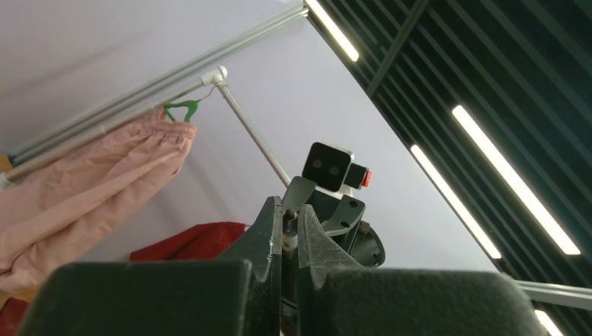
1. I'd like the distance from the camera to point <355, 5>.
254.2 cm from the camera.
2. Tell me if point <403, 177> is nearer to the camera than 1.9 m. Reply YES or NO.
YES
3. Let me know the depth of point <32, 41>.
The camera is 62.8 cm from point <32, 41>.
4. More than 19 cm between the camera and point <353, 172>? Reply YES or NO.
YES
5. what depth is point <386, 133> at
Approximately 97.6 cm.
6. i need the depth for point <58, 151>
About 68.7 cm from the camera.
